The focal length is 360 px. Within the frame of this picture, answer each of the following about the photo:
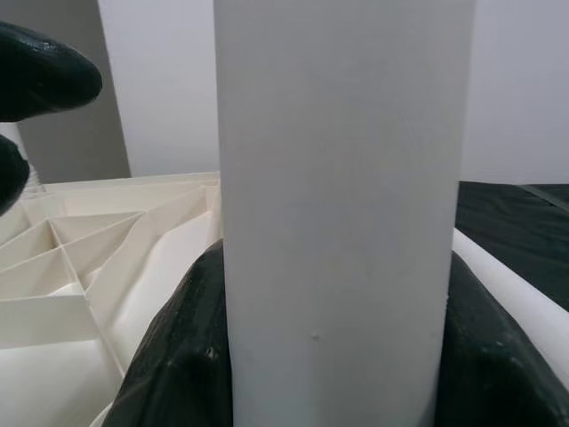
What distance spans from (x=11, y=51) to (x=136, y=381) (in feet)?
0.311

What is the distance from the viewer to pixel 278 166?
0.181 feet

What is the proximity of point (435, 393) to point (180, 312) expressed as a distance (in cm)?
4.5

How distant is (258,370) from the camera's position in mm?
60

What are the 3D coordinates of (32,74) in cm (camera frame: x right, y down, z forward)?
(-7.2, -3.8, 10.2)

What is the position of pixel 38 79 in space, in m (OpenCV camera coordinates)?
(-0.071, -0.037, 0.103)

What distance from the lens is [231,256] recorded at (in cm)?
5.9

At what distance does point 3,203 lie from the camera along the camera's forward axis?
0.105m

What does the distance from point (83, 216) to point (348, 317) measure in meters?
0.324

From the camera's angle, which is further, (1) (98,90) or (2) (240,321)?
(1) (98,90)

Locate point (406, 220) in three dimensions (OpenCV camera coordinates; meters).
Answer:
(0.019, 0.002, 0.055)

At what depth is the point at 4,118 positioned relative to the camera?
112 mm

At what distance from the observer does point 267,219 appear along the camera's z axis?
0.183ft

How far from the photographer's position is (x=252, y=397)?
0.061 meters

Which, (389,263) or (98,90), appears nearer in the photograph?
(389,263)

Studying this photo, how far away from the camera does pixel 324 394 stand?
0.059 metres

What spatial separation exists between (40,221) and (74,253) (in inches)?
2.64

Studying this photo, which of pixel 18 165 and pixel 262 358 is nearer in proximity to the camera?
pixel 262 358

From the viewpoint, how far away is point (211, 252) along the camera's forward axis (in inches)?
2.94

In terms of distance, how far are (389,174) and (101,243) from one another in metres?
0.299

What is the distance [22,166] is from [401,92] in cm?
11.2
